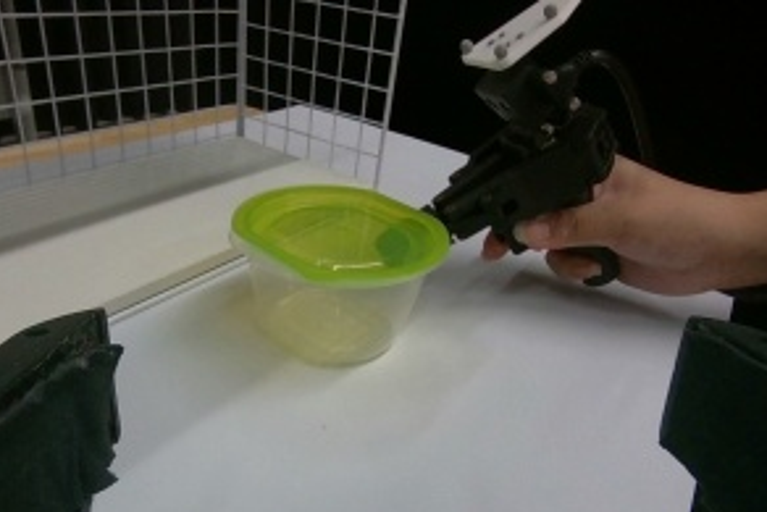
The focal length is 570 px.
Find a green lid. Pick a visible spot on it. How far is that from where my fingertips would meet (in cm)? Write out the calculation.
Where the fingertips would meet: pixel (388, 347), depth ~ 11.2 cm
Green lid: pixel (342, 234), depth ~ 32.4 cm
Forward = object depth - fingertip depth = 32.4 - 11.2 = 21.2 cm
Right of the fingertips ~ -0.5 cm
Down from the fingertips ~ -5.2 cm
Straight-line distance = sqrt(forward**2 + right**2 + down**2) = sqrt(21.2**2 + (-0.5)**2 + (-5.2)**2) = 21.8 cm
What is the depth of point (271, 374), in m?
0.279
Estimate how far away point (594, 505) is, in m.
0.232
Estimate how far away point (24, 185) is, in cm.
42.7
